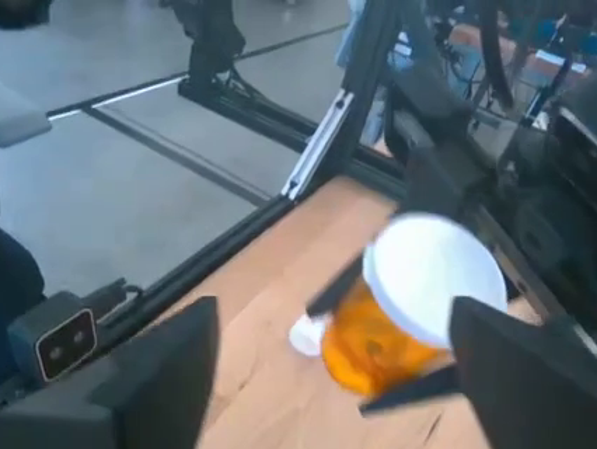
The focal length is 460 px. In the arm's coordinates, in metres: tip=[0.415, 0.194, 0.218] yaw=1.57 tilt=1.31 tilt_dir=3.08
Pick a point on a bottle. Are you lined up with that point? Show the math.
Bottle: pixel (386, 337)
Going straight down, the gripper lands: below the picture
Error right in the picture ≈ 0.026 m
Error up in the picture ≈ 0.029 m
Picture right, in the arm's axes = (cos(yaw), sin(yaw)) = (cos(1.57), sin(1.57)) = (0.001, 1.000)
Picture up, in the arm's axes = (-sin(yaw), cos(yaw)) = (-1.000, 0.001)
Move = error right × picture right + error up × picture up = 0.026 × (0.001, 1.000) + 0.029 × (-1.000, 0.001) = (-0.029, 0.026) m
New position = tip + move = (0.415, 0.194) + (-0.029, 0.026) = (0.386, 0.220) m
Length of the move = √((-0.029)² + 0.026²) = 0.039 m
Lined up (within 0.02 m)? 0.039 ≥ 0.02, so no
